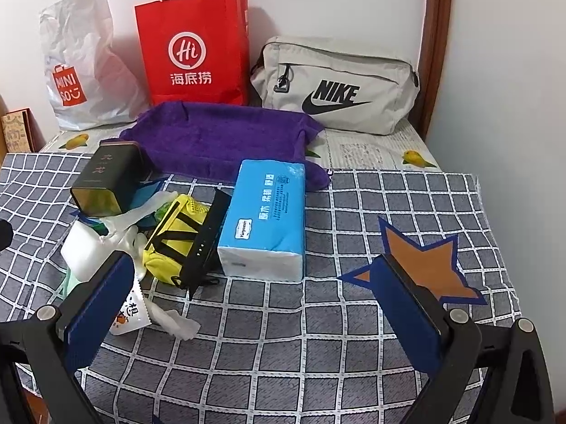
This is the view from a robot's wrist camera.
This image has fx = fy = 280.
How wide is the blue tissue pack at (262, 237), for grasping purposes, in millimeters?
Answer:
approx. 86 mm
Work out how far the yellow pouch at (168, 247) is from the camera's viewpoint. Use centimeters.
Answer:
approx. 30.1 cm
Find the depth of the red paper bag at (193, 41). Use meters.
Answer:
approx. 0.534 m
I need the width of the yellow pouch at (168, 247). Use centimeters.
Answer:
approx. 4.8 cm
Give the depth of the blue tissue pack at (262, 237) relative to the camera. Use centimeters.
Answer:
approx. 28.3 cm
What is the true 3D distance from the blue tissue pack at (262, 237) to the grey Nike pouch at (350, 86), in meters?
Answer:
approx. 0.395 m
